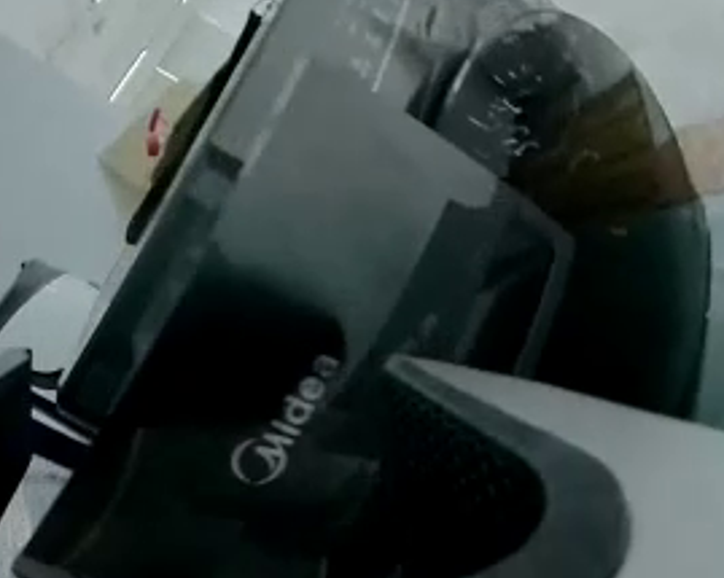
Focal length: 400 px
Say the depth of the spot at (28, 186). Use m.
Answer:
1.16
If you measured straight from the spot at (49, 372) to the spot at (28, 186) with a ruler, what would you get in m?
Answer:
0.84
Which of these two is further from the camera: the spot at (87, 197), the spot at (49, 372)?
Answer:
spot at (87, 197)
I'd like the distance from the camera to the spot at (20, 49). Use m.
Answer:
1.06
